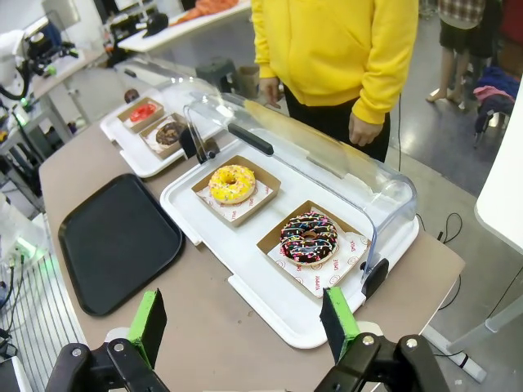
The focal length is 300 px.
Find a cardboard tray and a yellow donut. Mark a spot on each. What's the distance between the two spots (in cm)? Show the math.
Cardboard tray: at (262, 175), depth ≈ 59.7 cm
Yellow donut: at (233, 183), depth ≈ 58.5 cm
Gap in the image plane ≈ 6.0 cm
Depth gap = 59.7 - 58.5 = 1.2 cm
Distance = √(gap in the image plane² + depth gap²) = √(6.0² + 1.2²) = 6.1 cm
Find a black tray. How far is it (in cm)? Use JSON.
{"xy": [118, 238], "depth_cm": 59.8}
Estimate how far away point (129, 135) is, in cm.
84.1
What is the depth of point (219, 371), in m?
0.421
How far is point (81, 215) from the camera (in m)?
0.670
